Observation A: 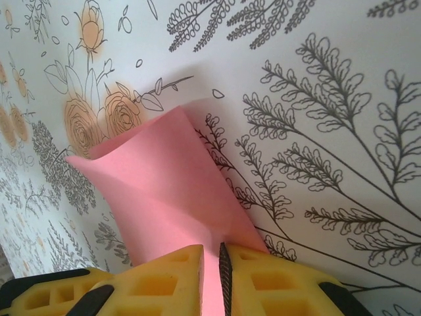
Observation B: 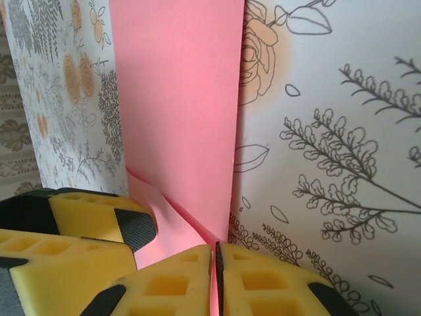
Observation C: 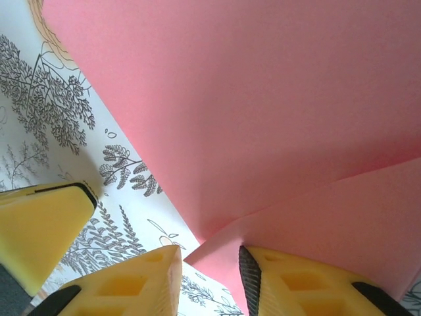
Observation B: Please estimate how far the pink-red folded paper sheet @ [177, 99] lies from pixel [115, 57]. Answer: 63mm.
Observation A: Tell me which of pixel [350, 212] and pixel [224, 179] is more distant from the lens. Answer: Pixel [224, 179].
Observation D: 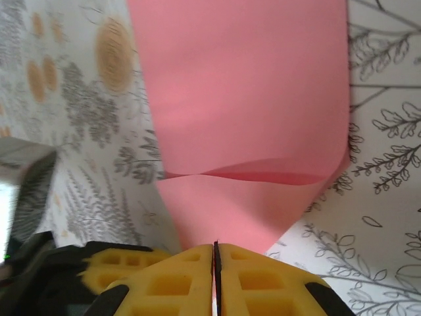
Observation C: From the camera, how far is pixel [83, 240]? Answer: 178mm.
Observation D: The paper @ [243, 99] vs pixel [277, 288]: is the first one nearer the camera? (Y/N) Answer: N.
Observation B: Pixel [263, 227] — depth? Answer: 85mm.
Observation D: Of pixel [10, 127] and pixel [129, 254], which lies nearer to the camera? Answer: Pixel [129, 254].
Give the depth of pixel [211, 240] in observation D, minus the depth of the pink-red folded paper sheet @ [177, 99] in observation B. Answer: 30mm.
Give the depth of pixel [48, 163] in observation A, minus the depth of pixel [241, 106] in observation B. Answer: 104mm.
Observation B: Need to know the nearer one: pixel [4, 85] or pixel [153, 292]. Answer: Pixel [153, 292].
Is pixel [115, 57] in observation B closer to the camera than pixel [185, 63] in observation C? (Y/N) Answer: N.
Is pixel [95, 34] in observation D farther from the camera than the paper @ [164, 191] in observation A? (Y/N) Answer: Y.
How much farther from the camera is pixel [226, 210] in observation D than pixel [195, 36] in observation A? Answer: 48mm.
